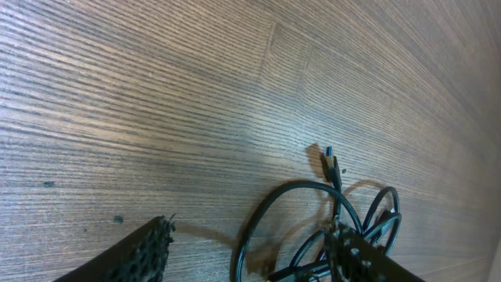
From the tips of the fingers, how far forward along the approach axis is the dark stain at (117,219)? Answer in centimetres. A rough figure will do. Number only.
3
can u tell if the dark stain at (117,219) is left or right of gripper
left
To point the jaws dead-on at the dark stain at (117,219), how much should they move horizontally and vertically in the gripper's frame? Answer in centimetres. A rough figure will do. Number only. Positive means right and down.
(-7, 2)
